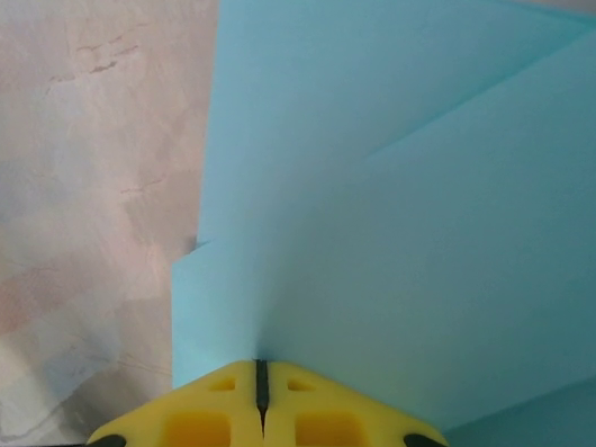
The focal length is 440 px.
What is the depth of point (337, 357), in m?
0.08
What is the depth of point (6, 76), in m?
0.12
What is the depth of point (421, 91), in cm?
5.6
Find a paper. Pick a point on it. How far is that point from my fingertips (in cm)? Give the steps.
Where the fingertips would meet: at (263, 386), depth: about 9.3 cm
Paper: at (448, 285), depth: about 6.3 cm
Forward = object depth - fingertip depth = 6.3 - 9.3 = -3.0 cm
Right of the fingertips: about 2.6 cm
Down from the fingertips: about -2.6 cm
Total distance = sqrt(forward^2 + right^2 + down^2) = sqrt((-3.0)^2 + 2.6^2 + (-2.6)^2) = 4.7 cm
